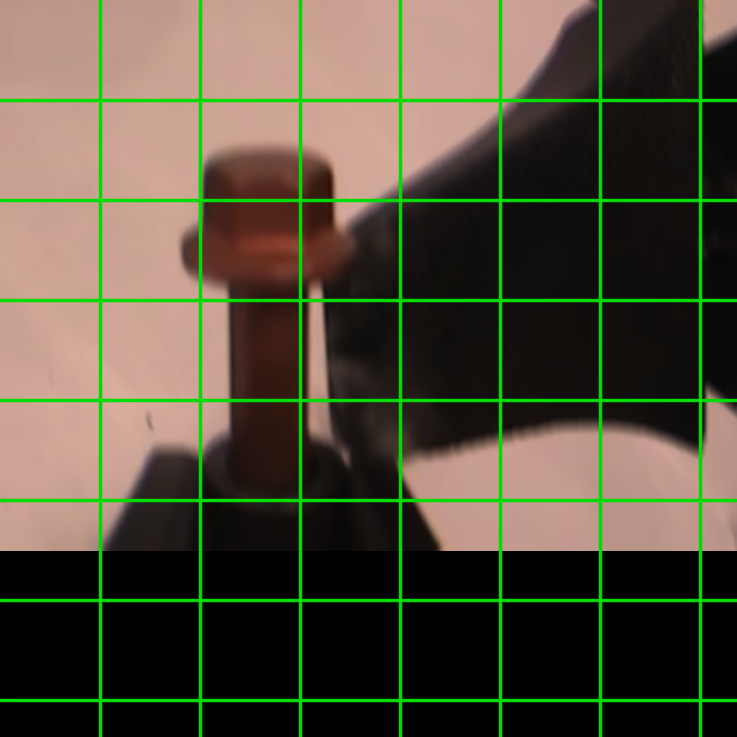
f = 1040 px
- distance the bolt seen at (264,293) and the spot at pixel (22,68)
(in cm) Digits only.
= 41.9
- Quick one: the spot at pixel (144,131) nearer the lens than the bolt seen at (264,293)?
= no
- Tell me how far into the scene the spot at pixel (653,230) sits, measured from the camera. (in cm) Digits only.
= 12.2
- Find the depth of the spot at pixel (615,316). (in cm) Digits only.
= 12.2
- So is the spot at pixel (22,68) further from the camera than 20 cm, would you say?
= yes
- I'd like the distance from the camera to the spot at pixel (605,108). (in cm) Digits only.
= 11.7
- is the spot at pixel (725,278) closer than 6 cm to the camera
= no
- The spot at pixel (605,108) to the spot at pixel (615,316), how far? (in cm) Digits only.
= 2.4
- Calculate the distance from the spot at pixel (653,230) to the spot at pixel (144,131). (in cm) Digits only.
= 40.1
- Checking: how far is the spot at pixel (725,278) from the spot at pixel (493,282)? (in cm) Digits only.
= 3.9
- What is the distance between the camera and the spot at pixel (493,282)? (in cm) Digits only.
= 11.4
